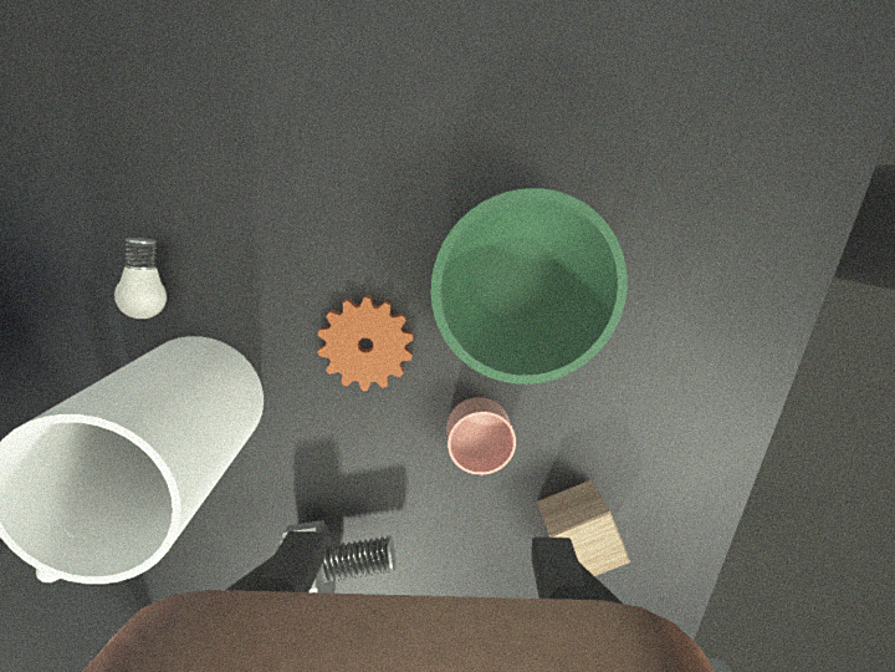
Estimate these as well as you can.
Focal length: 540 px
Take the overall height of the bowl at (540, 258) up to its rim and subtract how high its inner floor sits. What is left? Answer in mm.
37
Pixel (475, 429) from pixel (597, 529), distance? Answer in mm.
85
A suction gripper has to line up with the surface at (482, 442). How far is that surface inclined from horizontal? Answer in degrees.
0
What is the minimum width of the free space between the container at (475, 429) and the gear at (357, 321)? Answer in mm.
37
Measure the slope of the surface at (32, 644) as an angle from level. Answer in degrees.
90
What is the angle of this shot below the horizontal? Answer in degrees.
75
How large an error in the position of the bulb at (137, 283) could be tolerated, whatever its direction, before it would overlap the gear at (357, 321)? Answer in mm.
79
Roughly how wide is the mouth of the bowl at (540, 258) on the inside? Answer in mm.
84
